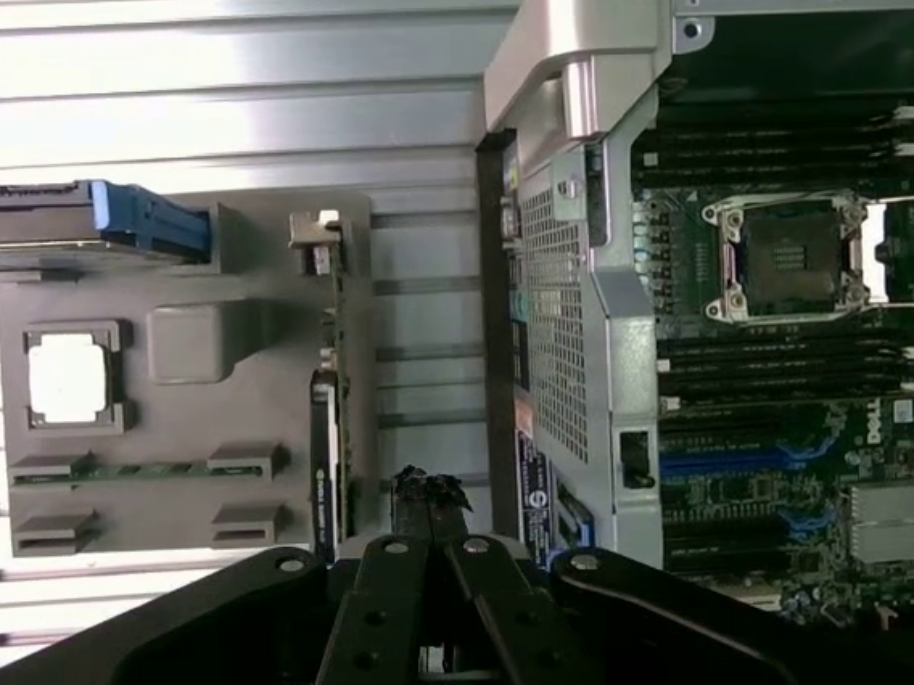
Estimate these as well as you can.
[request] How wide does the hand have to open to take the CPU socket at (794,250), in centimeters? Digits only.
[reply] 8.8
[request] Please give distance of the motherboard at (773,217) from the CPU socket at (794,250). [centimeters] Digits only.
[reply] 2.3
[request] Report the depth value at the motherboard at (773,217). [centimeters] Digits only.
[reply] 36.4
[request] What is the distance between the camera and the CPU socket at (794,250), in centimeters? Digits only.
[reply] 36.5
